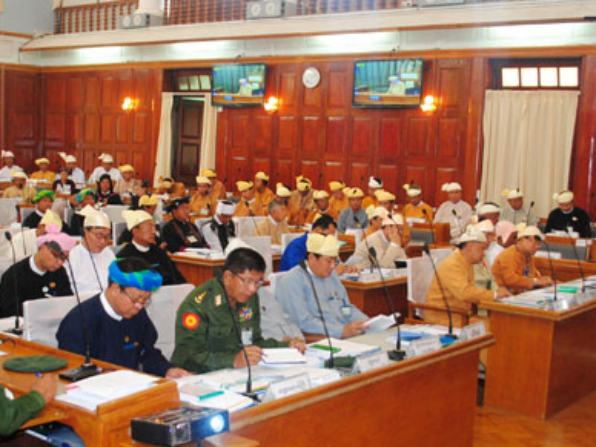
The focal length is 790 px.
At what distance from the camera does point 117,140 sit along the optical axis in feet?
51.3

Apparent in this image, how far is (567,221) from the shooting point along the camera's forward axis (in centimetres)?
996

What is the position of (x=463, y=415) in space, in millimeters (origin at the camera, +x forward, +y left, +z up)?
(4218, -870, -1015)

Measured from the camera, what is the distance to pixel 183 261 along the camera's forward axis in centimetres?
717

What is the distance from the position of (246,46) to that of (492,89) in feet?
14.4

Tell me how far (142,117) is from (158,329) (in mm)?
11455

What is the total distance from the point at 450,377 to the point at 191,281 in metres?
3.63

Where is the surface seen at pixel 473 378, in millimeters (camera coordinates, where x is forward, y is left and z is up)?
(4283, -939, -832)

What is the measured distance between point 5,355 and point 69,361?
11.2 inches

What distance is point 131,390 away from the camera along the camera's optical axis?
262 centimetres

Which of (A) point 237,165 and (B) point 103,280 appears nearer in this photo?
(B) point 103,280

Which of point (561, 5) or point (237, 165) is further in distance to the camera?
point (237, 165)

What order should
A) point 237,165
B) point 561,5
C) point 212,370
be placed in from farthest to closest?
1. point 237,165
2. point 561,5
3. point 212,370

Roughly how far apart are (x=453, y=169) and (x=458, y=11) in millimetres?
2244

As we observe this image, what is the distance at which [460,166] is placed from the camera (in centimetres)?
1168

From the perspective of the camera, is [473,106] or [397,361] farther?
[473,106]

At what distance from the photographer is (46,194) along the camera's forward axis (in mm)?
8111

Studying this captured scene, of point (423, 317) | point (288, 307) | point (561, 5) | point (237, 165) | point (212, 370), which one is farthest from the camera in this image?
point (237, 165)

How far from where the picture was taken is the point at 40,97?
55.2 ft

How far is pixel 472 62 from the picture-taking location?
11.4m

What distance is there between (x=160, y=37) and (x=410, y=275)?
31.4 ft

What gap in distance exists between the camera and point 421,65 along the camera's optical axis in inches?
460

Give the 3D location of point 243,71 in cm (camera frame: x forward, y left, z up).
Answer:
(1352, 94, 262)
